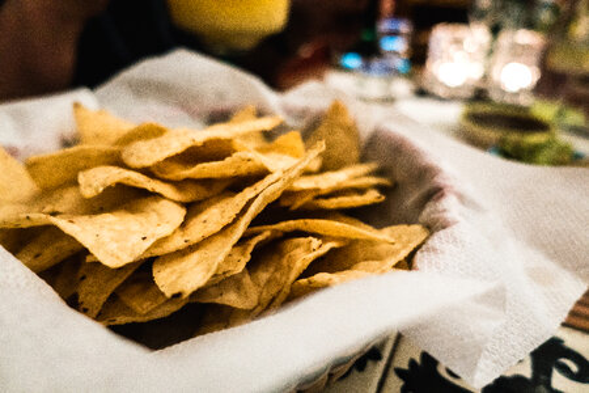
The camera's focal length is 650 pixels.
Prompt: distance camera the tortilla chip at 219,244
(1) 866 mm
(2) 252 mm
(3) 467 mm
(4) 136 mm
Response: (2) 252 mm

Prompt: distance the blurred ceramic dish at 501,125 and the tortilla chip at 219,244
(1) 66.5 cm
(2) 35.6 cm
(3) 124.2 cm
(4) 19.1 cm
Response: (2) 35.6 cm

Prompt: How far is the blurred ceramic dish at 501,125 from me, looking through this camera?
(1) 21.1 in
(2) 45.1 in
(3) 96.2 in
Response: (1) 21.1 in

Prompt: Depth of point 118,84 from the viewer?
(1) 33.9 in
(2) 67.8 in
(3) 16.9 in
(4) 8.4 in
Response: (3) 16.9 in

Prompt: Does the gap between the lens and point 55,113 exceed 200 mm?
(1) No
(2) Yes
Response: (2) Yes

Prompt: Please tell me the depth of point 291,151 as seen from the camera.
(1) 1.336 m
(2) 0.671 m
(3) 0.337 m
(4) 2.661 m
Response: (3) 0.337 m

